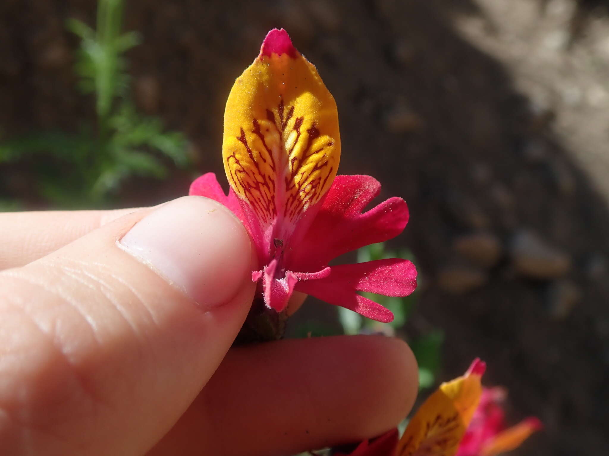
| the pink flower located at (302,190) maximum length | 3.5 centimeters |
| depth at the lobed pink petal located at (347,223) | 9.7 centimeters |
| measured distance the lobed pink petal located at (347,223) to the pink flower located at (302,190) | 0.9 centimeters |
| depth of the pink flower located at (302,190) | 9.3 centimeters |
